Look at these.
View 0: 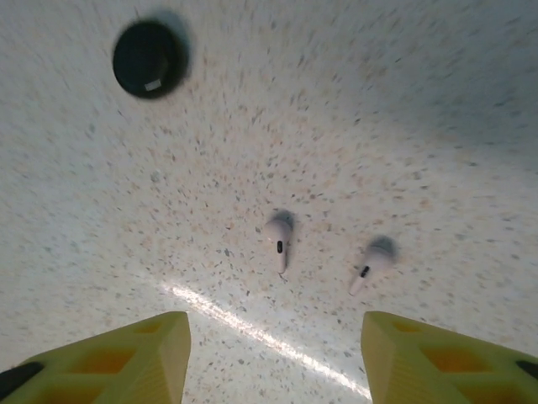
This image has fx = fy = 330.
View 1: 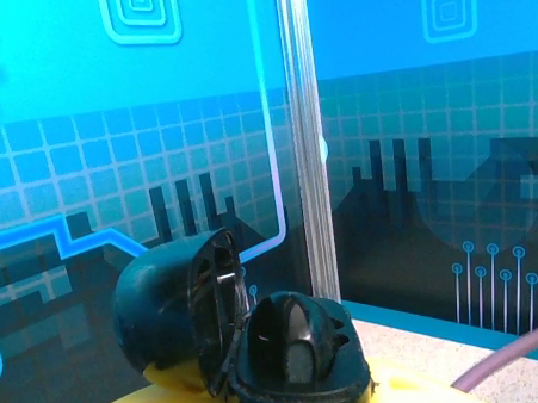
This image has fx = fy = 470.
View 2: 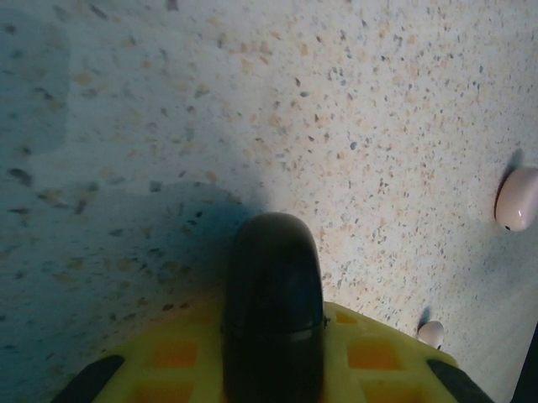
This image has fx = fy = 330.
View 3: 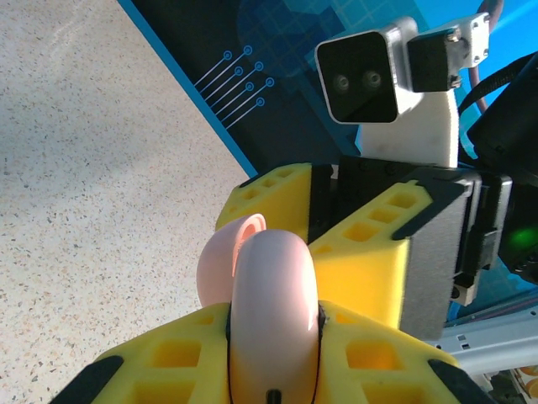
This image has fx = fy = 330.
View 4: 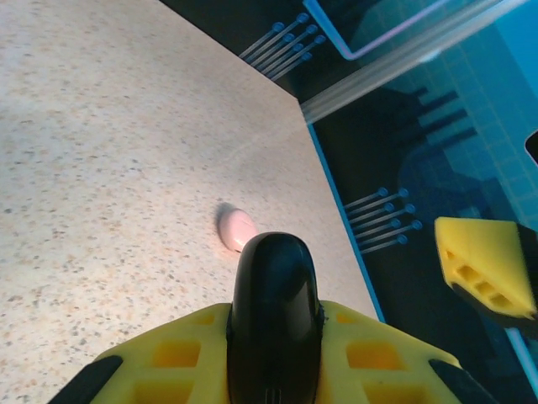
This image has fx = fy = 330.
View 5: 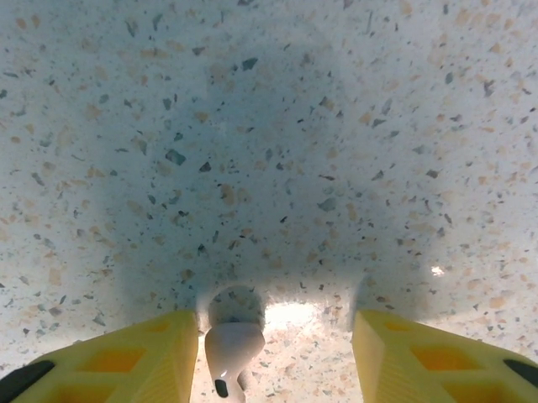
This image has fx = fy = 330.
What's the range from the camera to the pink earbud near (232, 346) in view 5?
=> Approx. 8.3cm
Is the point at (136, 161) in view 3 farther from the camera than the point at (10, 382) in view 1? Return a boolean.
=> False
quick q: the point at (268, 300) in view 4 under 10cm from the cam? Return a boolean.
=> True
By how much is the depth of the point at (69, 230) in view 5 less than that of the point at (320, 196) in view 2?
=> 2.9cm
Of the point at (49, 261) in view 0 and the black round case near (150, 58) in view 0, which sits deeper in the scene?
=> The point at (49, 261) in view 0
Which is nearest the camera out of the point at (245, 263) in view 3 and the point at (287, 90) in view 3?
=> The point at (245, 263) in view 3
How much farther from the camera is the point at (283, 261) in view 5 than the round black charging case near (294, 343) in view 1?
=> 3.2cm
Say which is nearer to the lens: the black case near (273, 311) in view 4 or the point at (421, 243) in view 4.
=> The black case near (273, 311) in view 4
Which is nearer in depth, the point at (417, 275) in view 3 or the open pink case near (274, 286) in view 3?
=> The open pink case near (274, 286) in view 3
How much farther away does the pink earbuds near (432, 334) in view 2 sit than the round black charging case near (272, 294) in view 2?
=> Approx. 13.4cm
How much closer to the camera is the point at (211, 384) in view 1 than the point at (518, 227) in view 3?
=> 14.7cm
